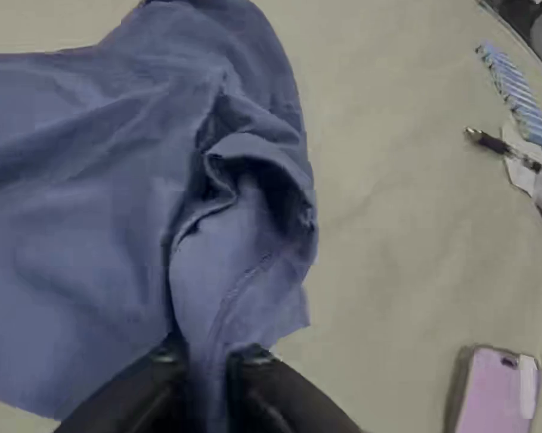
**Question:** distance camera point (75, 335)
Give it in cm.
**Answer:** About 14 cm from the camera.

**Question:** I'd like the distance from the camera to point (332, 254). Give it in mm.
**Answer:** Around 212 mm.

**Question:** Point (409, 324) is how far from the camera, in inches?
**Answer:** About 8 in.

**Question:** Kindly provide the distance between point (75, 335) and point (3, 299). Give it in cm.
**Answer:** Approximately 5 cm.

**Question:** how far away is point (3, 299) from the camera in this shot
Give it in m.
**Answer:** About 0.14 m from the camera.

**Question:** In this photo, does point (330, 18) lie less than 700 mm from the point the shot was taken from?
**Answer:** Yes.

